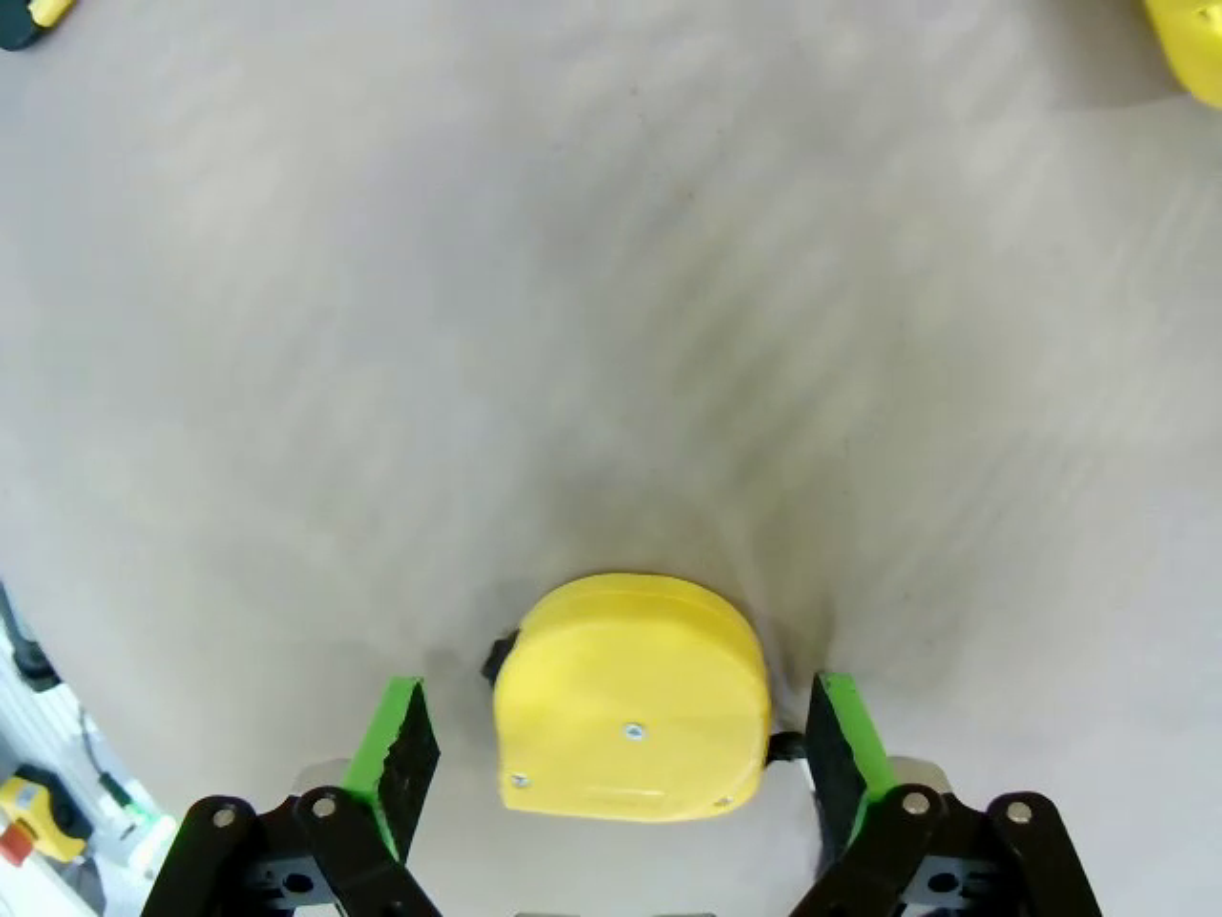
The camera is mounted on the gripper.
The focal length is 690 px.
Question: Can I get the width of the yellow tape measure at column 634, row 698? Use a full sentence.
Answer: Width-wise, the yellow tape measure at column 634, row 698 comes in at 55mm.

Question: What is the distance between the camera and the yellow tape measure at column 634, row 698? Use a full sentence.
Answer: The distance between the lens and the yellow tape measure at column 634, row 698 is 130mm.

